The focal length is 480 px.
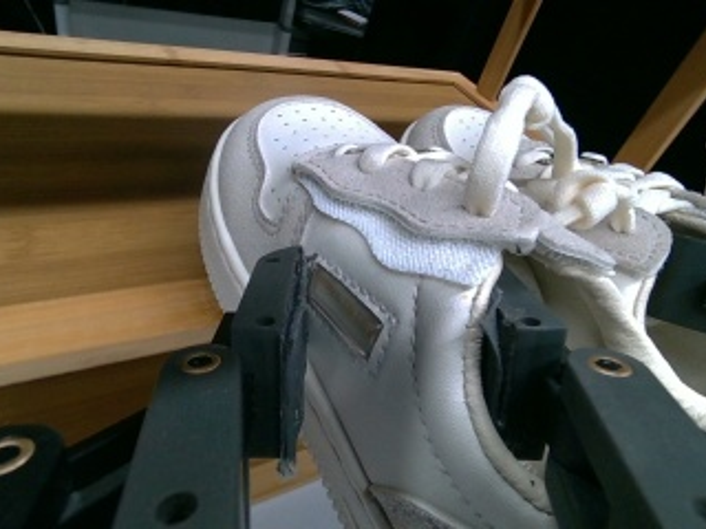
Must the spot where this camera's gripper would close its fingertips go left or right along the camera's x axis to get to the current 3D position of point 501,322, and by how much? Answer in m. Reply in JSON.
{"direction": "right", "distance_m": 0.019}

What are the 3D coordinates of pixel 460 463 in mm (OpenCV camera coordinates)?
(18, 33, 79)

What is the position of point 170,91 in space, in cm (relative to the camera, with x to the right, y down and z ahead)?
(-10.2, -9.7, 26.5)

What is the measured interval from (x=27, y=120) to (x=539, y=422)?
0.780ft

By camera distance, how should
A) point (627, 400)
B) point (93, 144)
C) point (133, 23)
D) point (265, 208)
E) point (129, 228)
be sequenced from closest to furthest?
point (627, 400)
point (265, 208)
point (129, 228)
point (93, 144)
point (133, 23)

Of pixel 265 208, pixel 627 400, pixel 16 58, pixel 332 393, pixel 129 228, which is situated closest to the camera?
pixel 627 400

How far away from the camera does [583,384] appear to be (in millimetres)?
66

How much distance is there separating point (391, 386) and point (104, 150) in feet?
0.608

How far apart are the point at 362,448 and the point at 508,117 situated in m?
0.069

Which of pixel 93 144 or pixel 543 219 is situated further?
pixel 93 144

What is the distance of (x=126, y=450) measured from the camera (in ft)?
0.220

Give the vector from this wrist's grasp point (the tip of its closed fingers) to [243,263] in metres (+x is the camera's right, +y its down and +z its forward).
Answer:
(-0.034, -0.008, 0.009)

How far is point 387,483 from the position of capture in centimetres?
8.6

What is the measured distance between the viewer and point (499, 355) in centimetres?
7.9

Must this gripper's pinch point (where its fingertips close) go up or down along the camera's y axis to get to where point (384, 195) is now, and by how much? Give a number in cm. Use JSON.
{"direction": "up", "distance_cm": 2.1}

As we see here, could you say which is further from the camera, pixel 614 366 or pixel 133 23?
pixel 133 23

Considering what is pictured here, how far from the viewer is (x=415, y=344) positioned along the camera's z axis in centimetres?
8.4

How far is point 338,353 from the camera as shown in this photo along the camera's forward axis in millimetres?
94

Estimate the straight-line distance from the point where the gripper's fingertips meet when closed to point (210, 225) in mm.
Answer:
52

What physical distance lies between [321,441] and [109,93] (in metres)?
0.227

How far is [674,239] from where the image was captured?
0.374ft

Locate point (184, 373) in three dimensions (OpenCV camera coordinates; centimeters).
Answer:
(-2.4, 1.5, 6.6)

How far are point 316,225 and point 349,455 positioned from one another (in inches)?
1.81

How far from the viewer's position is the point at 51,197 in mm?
179

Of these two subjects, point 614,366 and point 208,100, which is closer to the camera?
point 614,366

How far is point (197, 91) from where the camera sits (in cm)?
27.4

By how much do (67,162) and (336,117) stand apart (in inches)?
4.82
